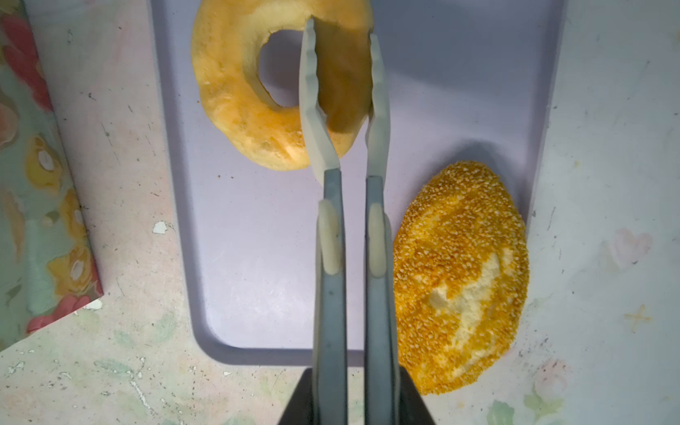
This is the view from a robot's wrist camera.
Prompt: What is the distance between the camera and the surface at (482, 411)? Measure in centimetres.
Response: 25.6 centimetres

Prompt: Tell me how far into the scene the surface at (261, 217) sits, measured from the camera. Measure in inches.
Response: 8.7 inches

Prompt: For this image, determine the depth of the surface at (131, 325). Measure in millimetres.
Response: 250 millimetres

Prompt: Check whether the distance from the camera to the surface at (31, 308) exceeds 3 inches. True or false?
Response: true

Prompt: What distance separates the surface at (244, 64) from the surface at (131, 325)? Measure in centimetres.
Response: 23.7 centimetres

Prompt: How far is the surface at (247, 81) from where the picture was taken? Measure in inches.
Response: 6.0 inches

